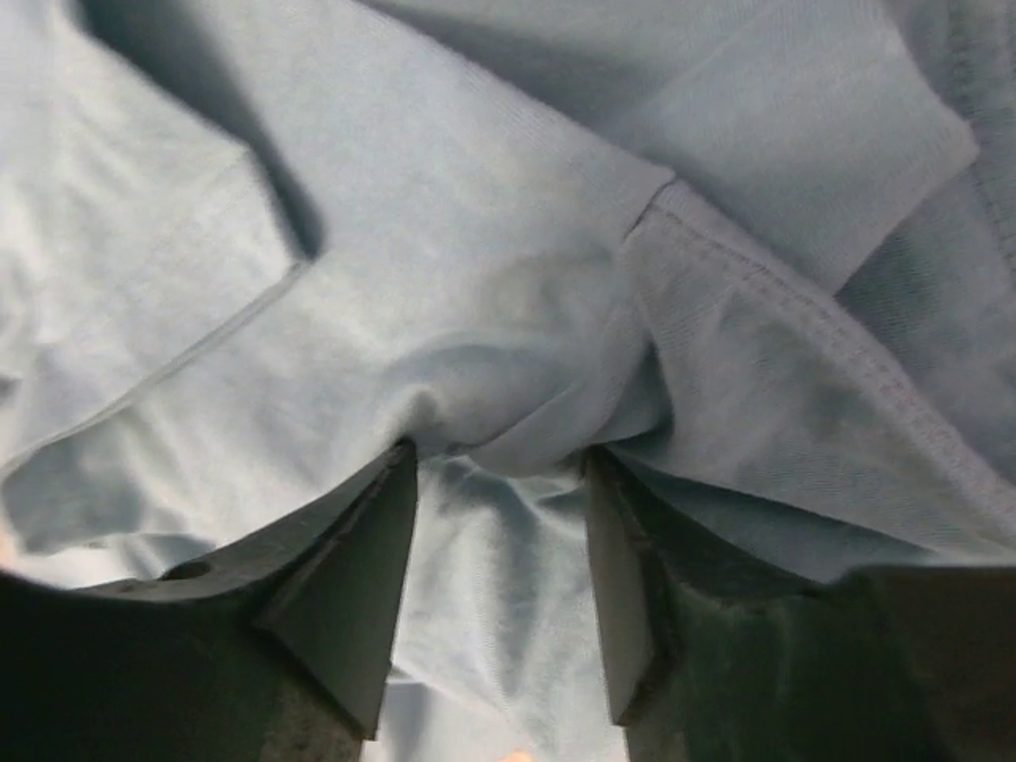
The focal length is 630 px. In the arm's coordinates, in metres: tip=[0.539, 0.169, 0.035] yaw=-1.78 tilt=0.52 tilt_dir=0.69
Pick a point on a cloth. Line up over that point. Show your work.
Cloth: at (692, 237)
Spot straight below the gripper: (498, 455)
Error right in the image ≈ 0.039 m
Error up in the image ≈ 0.060 m
Image right, in the arm's axes = (cos(yaw), sin(yaw)) = (cos(-1.78), sin(-1.78)) = (-0.208, -0.978)
Image up, in the arm's axes = (-sin(yaw), cos(yaw)) = (0.978, -0.208)
Move = error right * image right + error up * image up = 0.039 * (-0.208, -0.978) + 0.060 * (0.978, -0.208) = (0.051, -0.051) m
New position = tip + move = (0.539, 0.169) + (0.051, -0.051) = (0.590, 0.118) m
Length of the move = sqrt(0.051^2 + (-0.051)^2) = 0.072 m
Lined up to begin with (within 0.02 m)? 0.072 >= 0.02, so no
